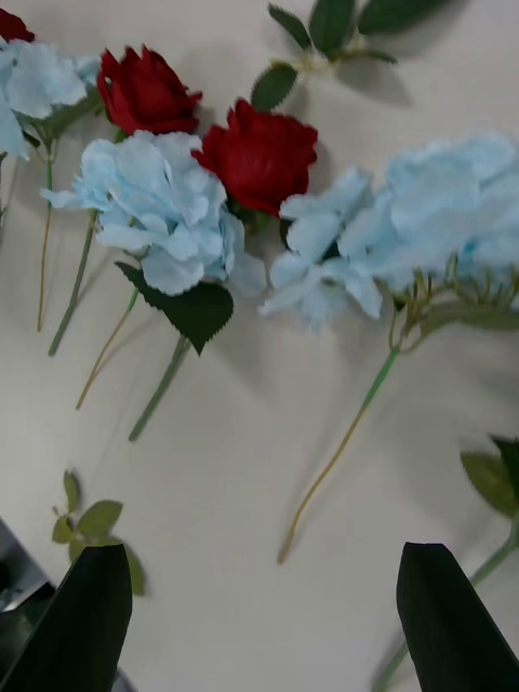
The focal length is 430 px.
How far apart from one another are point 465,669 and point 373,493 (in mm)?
236

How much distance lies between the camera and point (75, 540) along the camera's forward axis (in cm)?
45.3

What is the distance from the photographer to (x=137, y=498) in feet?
1.351

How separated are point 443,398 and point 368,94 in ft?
0.708

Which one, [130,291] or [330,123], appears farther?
[130,291]

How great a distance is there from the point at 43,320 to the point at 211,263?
273 mm

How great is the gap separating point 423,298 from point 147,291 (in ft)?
0.566

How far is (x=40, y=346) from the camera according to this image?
479 mm

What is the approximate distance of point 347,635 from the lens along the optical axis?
312 millimetres

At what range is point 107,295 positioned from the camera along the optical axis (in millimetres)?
425

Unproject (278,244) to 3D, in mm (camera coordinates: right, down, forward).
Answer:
(19, -80, 331)

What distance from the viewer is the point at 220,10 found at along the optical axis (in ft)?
1.154

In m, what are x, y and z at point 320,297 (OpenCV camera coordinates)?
(0.037, -0.028, 0.239)

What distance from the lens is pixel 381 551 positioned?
0.981ft

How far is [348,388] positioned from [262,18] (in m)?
0.298

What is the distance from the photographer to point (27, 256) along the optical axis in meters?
0.488

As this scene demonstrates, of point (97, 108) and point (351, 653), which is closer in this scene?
point (351, 653)

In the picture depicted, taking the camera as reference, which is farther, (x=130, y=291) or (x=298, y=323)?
(x=130, y=291)

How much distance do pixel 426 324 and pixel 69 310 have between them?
1.180 ft

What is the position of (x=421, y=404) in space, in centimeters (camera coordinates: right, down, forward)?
(11.2, 3.8, 28.4)

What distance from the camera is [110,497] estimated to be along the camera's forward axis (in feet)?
1.412
